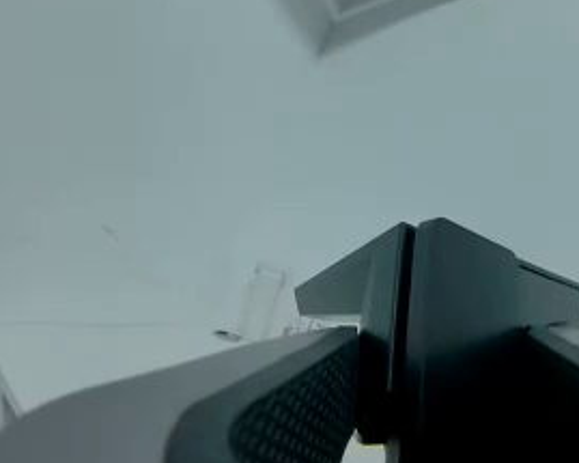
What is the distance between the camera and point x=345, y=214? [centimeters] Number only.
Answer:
81.5
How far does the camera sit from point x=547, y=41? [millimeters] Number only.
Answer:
600
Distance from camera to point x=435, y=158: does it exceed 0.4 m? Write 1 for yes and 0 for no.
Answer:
1
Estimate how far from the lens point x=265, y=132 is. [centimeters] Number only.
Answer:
89.7
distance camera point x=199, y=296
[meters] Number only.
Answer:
0.864
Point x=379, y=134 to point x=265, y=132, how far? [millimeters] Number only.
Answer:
308
